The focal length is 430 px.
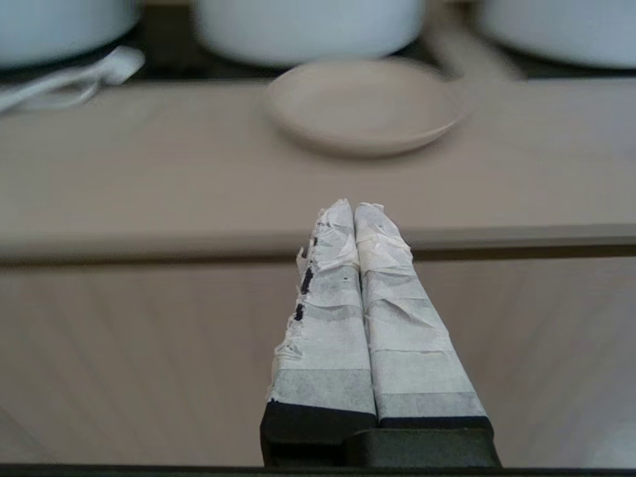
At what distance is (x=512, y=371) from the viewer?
0.48 m

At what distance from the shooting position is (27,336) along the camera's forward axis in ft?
1.34

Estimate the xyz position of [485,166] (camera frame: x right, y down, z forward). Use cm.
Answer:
(15.6, -6.7, 40.4)

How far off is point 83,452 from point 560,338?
0.63 meters

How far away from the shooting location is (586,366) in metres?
0.49

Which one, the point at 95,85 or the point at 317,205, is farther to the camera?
the point at 95,85

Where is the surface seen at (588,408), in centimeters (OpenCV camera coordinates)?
(35.8, 22.5, 56.3)

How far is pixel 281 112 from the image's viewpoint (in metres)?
0.44

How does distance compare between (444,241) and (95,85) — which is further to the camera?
(95,85)

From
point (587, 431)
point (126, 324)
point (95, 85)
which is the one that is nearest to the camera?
point (126, 324)

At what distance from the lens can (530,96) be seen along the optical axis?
507 millimetres

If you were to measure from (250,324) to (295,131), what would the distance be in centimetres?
18.8

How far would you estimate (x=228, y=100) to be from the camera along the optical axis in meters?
0.49

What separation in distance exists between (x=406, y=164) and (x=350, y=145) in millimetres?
56

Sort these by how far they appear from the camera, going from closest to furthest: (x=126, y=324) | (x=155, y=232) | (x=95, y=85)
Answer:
(x=155, y=232)
(x=126, y=324)
(x=95, y=85)

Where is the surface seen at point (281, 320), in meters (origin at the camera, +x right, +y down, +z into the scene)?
(-0.034, 0.077, 0.405)

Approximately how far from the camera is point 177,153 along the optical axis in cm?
41.8

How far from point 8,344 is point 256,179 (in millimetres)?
294

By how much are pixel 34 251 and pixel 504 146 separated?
435 mm

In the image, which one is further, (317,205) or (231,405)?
(231,405)

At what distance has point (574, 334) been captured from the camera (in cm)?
44.1

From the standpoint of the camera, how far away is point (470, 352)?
0.46 metres

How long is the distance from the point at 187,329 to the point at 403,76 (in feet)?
1.21
